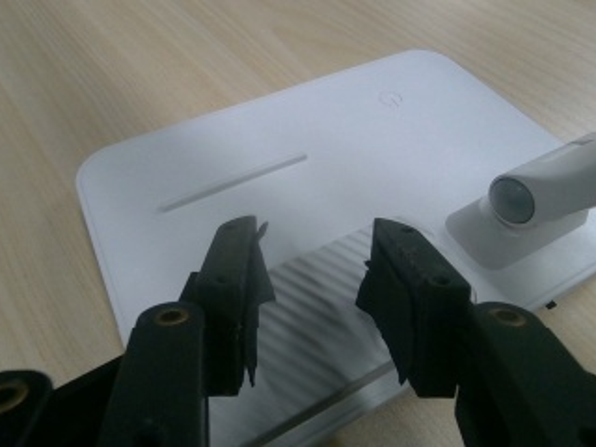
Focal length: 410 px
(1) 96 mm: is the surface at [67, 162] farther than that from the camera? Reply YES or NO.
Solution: YES.
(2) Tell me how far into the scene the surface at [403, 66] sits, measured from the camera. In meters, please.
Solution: 0.182 m.
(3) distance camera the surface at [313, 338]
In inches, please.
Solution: 4.3 in.
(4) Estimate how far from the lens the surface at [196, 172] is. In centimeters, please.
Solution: 14.3 cm.
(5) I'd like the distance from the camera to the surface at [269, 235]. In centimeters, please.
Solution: 13.1 cm.
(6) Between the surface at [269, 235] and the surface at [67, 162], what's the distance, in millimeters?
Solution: 93 mm.
